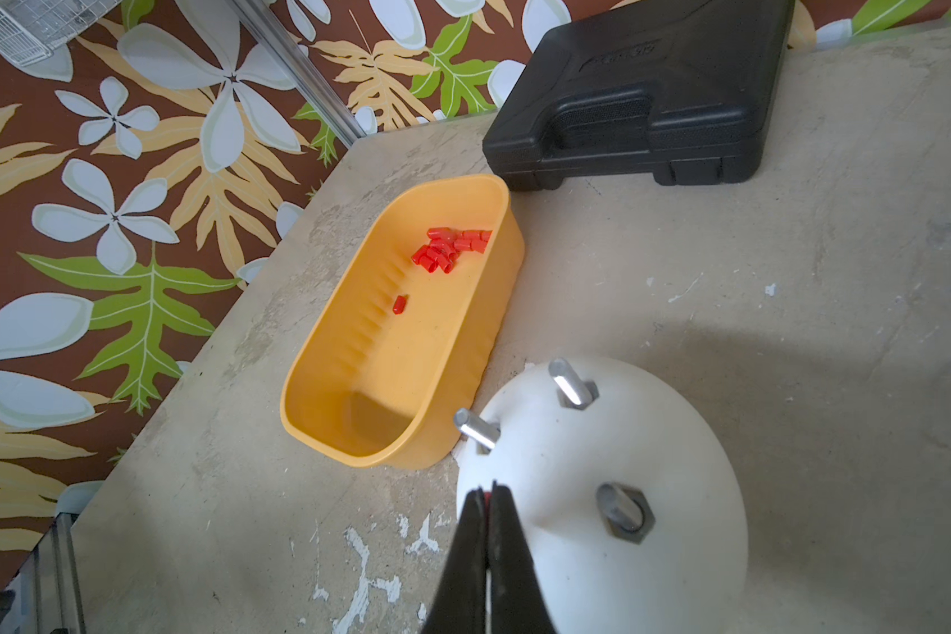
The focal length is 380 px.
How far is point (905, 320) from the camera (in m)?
0.198
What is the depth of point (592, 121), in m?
0.329
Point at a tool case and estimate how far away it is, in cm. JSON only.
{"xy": [644, 90], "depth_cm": 29.6}
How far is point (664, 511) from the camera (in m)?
0.119
